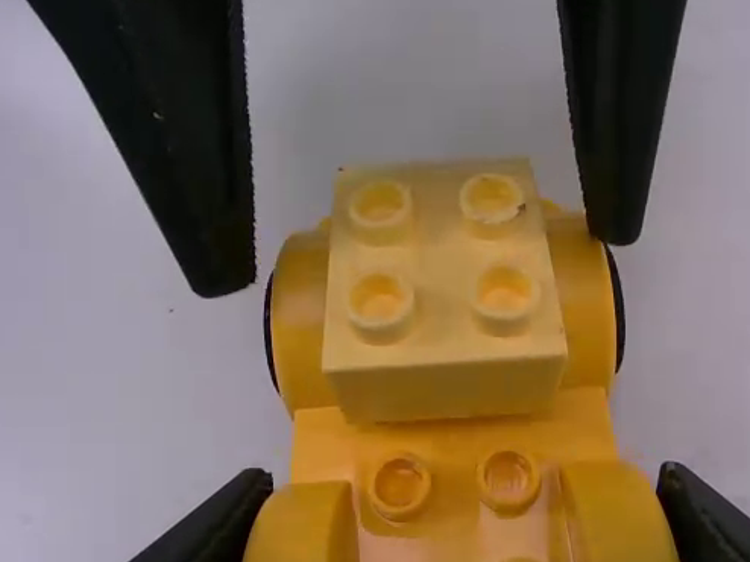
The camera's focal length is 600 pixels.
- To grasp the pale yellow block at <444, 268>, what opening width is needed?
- ~3.2 centimeters
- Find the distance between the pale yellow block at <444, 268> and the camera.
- ~8.5 centimeters
